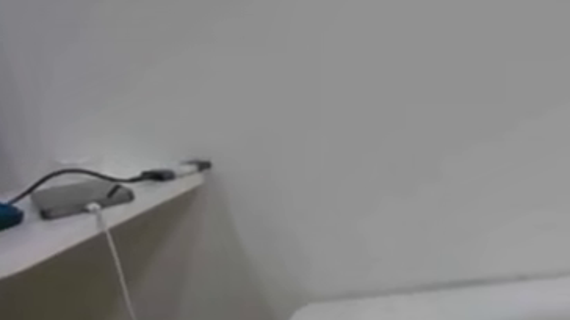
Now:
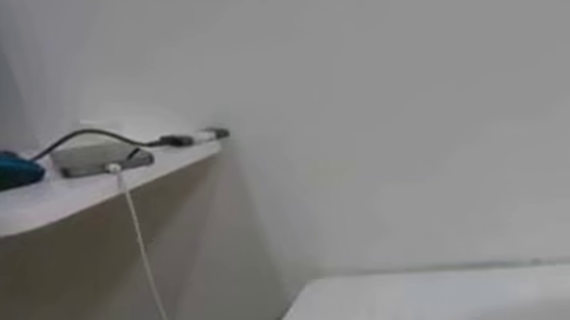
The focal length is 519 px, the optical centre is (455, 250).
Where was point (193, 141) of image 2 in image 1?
[174, 175]
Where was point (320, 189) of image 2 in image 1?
[303, 215]
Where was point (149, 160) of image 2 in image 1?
[129, 197]
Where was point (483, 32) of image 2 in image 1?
[457, 54]
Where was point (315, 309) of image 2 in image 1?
out of view
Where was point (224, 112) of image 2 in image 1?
[204, 144]
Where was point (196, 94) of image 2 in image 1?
[175, 128]
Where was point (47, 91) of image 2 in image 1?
[25, 131]
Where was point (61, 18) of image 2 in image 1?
[37, 58]
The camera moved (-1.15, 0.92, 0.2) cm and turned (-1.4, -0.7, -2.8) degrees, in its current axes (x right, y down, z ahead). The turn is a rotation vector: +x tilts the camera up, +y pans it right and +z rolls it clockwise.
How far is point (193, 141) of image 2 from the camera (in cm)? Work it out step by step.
In image 1: (174, 175)
Lens distortion: small
With the camera's turn undone = (174, 175) rotated by (1.4, 0.7, 2.8) degrees = (185, 149)
Parallax in x = 185 - 193 = -8 px, too small to triangulate
Depth: about 65.4 cm
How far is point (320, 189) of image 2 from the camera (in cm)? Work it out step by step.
In image 1: (303, 215)
Lens distortion: small
With the camera's turn undone = (303, 215) rotated by (1.4, 0.7, 2.8) degrees = (312, 195)
Parallax in x = 312 - 320 = -8 px, too small to triangulate
Depth: about 72.9 cm
